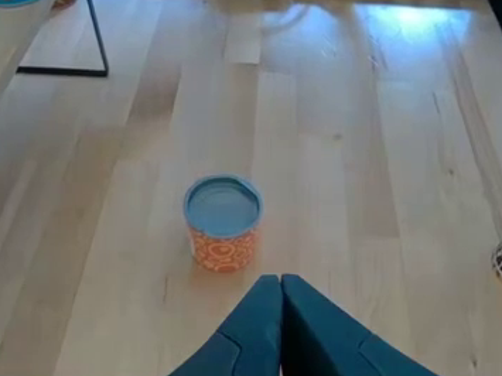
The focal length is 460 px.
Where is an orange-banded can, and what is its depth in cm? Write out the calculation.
Location: (222, 201)
Endpoints: (223, 174), (223, 272)
Apparent span = 272 - 174 = 98 px
Physical span ≈ 8.5 cm
Distance from the camera = focal length · physical span / apparent span = 460 · 8.5 / 98 = 39.9 cm
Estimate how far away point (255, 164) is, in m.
0.479
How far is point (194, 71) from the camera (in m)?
0.563
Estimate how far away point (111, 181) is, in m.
0.462
